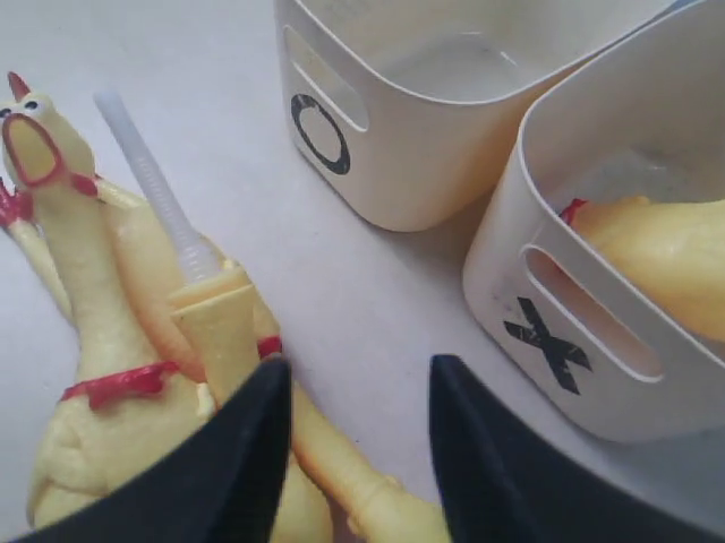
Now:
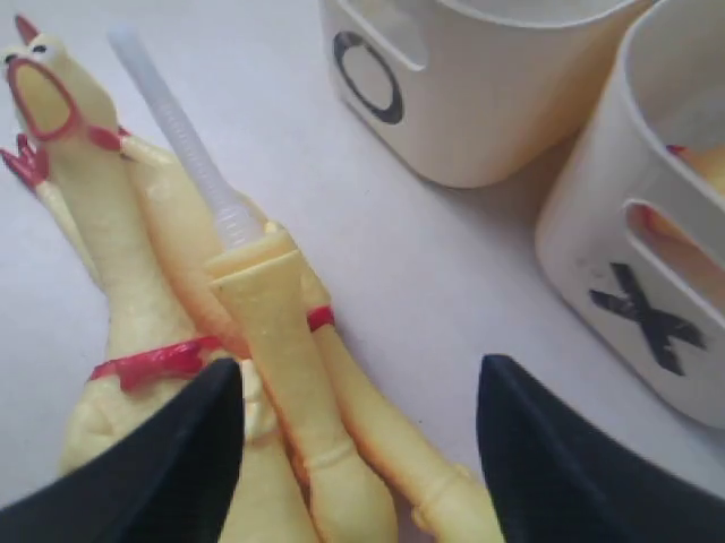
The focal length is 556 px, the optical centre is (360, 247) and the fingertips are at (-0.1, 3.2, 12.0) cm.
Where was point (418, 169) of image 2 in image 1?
[363, 214]
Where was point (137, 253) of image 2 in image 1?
[107, 287]
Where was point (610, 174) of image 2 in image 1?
[512, 224]
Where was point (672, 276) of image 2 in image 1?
[562, 308]
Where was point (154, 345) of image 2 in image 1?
[120, 368]
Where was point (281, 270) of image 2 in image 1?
[235, 301]
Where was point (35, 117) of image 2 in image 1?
[25, 165]
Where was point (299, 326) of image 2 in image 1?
[250, 352]
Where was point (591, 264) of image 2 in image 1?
[504, 299]
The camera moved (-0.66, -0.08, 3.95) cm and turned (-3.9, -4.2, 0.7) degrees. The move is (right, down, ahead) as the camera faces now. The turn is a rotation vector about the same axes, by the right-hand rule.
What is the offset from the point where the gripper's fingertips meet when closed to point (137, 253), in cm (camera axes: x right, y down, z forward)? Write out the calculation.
Match in image 1: (107, 287)
Lens distortion: small
Without the rotation = (107, 287) rotated by (3.9, 4.2, -0.7) degrees = (156, 251)
Shift in x = 156 − 137 = 19 px
Pixels from centre = 156 − 360 = -204 px
Depth = (focal length × move right − pixels from centre × move ahead) / shift = (556 × (-0.66) − (-204) × 3.95) / 19 = (-366.96 − (-805.8)) / 19 = 438.84 / 19 = 23.1 cm
Right of the camera = (x − centre x) × depth / focal length = (137 − 360) × 23.1 / 556 = -9.3 cm
Down from the camera = (y − centre y) × depth / focal length = (253 − 247) × 23.1 / 556 = 0.2 cm
From the fingertips = (right, down, depth) − fingertips = (-9.3, 0.2, 23.1) − (-0.1, 3.2, 12.0) = (-9.2, -3.0, 11.1) cm
Between the fingers? no
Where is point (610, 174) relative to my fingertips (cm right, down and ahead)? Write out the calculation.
Match in image 1: (512, 224)
Lens distortion: small
Without the rotation = (512, 224) rotated by (3.9, 4.2, -0.7) degrees = (557, 183)
Shift in x = 557 − 610 = -53 px
Pixels from centre = 557 − 360 = 197 px
Depth = (focal length × move right − pixels from centre × move ahead) / shift = (556 × (-0.66) − 197 × 3.95) / (-53) = (-366.96 − 778.15) / (-53) = -1145.11 / (-53) = 21.6 cm
Right of the camera = (x − centre x) × depth / focal length = (610 − 360) × 21.6 / 556 = 9.7 cm
Down from the camera = (y − centre y) × depth / focal length = (174 − 247) × 21.6 / 556 = -2.8 cm
From the fingertips = (right, down, depth) − fingertips = (9.7, -2.8, 21.6) − (-0.1, 3.2, 12.0) = (9.8, -6.0, 9.6) cm
Between the fingers? no
